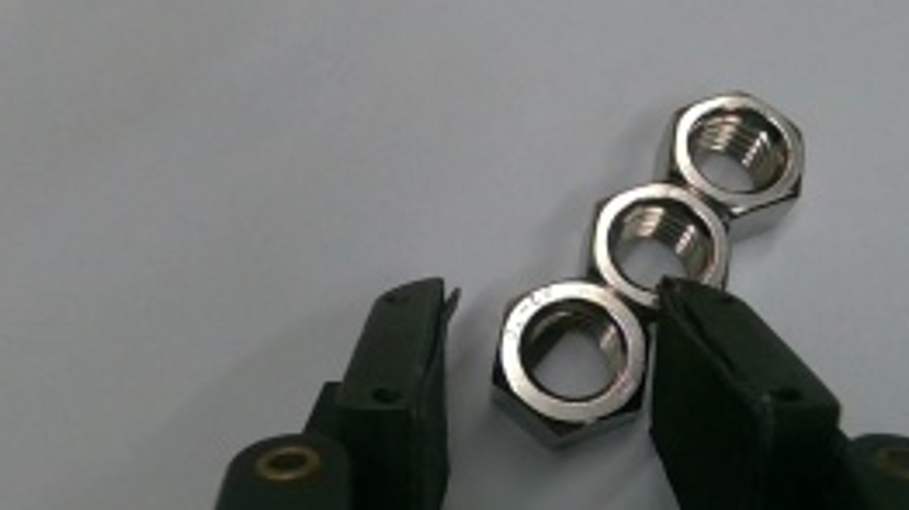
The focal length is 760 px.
- If you pan a magnifier downward starting at the photo's top edge, which of the small metal nut seen at [657, 213] or the small shiny steel hexagonal nut seen at [563, 307] does it pass over first?
- the small metal nut
- Which of the small metal nut seen at [657, 213] or the small shiny steel hexagonal nut seen at [563, 307] survives longer if the picture is cropped downward from its top?
- the small shiny steel hexagonal nut
